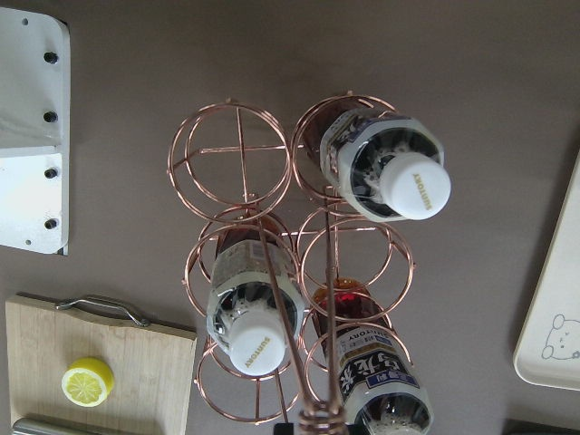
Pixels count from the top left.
### Camera-to-spot at (573, 78) range, in cm?
40.3

### What's the distance from my viewpoint to the spot at (477, 327), in cm?
49.3

### Next: depth of the spot at (73, 260) minus depth of the spot at (304, 65). [cm]
9.2

